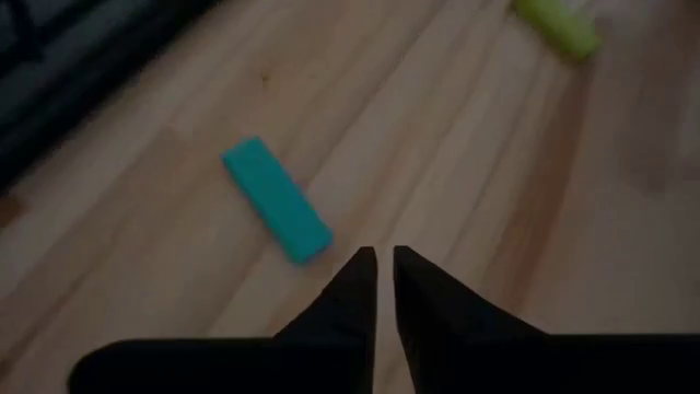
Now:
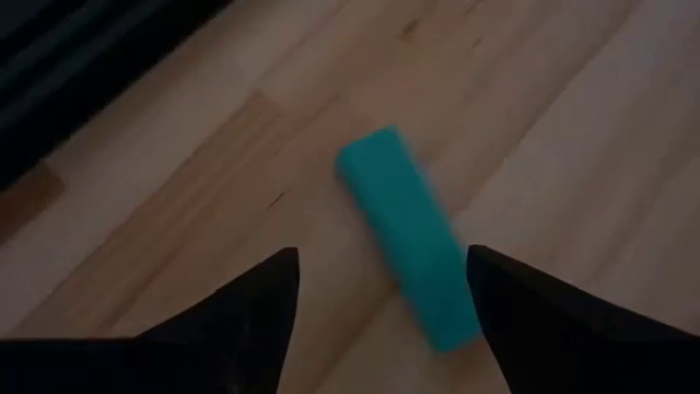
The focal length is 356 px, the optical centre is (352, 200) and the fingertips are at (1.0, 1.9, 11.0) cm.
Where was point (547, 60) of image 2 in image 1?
[358, 84]
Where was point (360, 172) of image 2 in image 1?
[237, 165]
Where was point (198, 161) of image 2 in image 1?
[125, 178]
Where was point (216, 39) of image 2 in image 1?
[134, 97]
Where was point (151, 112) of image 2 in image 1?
[89, 148]
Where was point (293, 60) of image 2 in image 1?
[189, 106]
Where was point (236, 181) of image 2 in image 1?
[154, 186]
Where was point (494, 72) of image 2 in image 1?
[325, 95]
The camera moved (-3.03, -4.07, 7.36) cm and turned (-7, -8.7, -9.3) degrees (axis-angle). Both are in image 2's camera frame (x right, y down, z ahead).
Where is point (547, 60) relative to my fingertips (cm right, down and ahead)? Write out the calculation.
Same point in image 1: (358, 84)
Lens distortion: small
With the camera's turn undone = (358, 84) rotated by (7, 8.7, 9.3) degrees = (438, 38)
Parallax in x = 438 - 547 = -109 px
Pixels from centre = 438 - 352 = 86 px
Depth = (focal length * move right - pixels from centre * move ahead) / parallax = (356 * (-3.03) - 86 * 7.36) / (-109) = (-1078.68 - 632.96) / (-109) = -1711.64 / (-109) = 15.7 cm
Right of the camera = (x - centre x) * depth / focal length = (547 - 352) * 15.7 / 356 = 8.6 cm
Down from the camera = (y - centre y) * depth / focal length = (60 - 200) * 15.7 / 356 = -6.2 cm
Offset = (right, down, depth) - fingertips = (8.6, -6.2, 15.7) - (1.0, 1.9, 11.0) = (7.6, -8.1, 4.7) cm
Would the fingertips close on that exact spot? no
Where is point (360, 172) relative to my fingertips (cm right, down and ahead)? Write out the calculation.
Same point in image 1: (237, 165)
Lens distortion: small
With the camera's turn undone = (237, 165) rotated by (7, 8.7, 9.3) degrees = (303, 109)
Parallax in y = 109 - 172 = -63 px
Pixels from centre = 109 - 200 = -91 px
Depth = (focal length * move down - pixels from centre * move ahead) / parallax = (356 * (-4.07) - (-91) * 7.36) / (-63) = (-1448.92 - (-669.76)) / (-63) = -779.16 / (-63) = 12.4 cm
Right of the camera = (x - centre x) * depth / focal length = (360 - 352) * 12.4 / 356 = 0.3 cm
Down from the camera = (y - centre y) * depth / focal length = (172 - 200) * 12.4 / 356 = -1.0 cm
Offset = (right, down, depth) - fingertips = (0.3, -1.0, 12.4) - (1.0, 1.9, 11.0) = (-0.7, -2.9, 1.4) cm
Would the fingertips close on that exact spot? no
